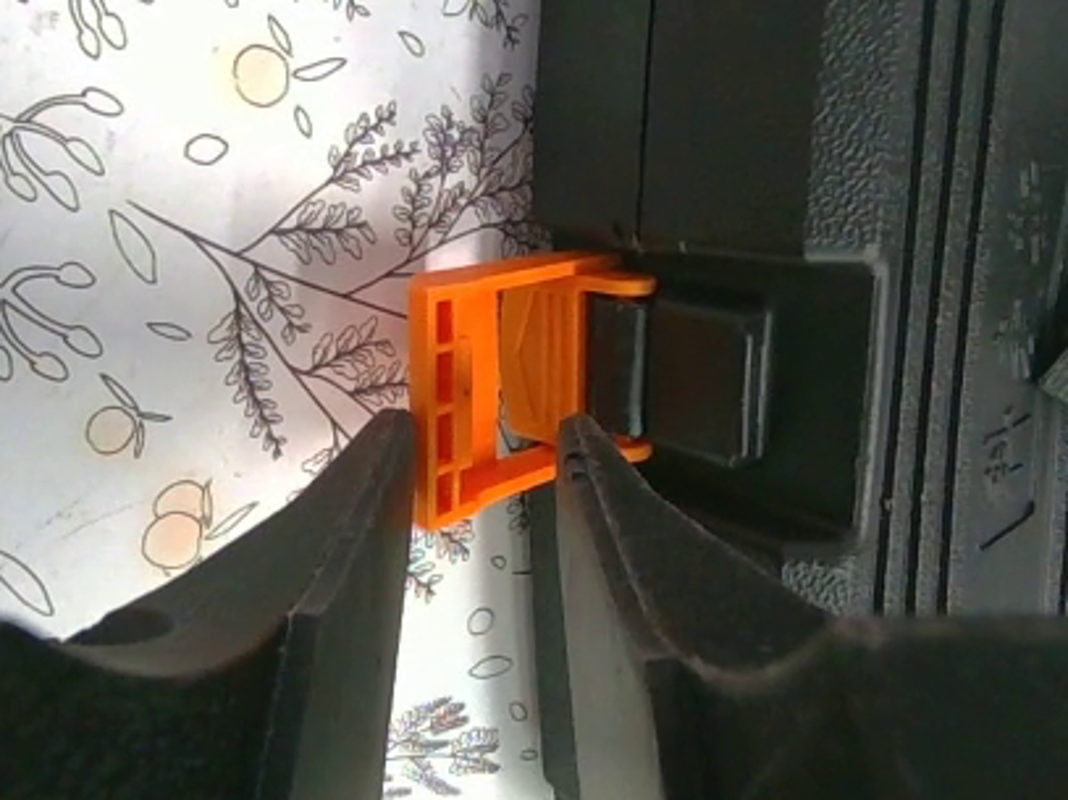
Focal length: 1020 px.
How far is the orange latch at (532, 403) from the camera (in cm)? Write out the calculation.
Actual size ≈ 3.5 cm
Edge pixels: (532, 258), (532, 486)
Size in the image = 486 − 258 = 228 px
Distance = focal length × actual size / size in the image = 1020 × 3.5 / 228 = 15.7 cm
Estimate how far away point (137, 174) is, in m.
0.137
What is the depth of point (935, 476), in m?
0.168
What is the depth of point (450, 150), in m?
0.172
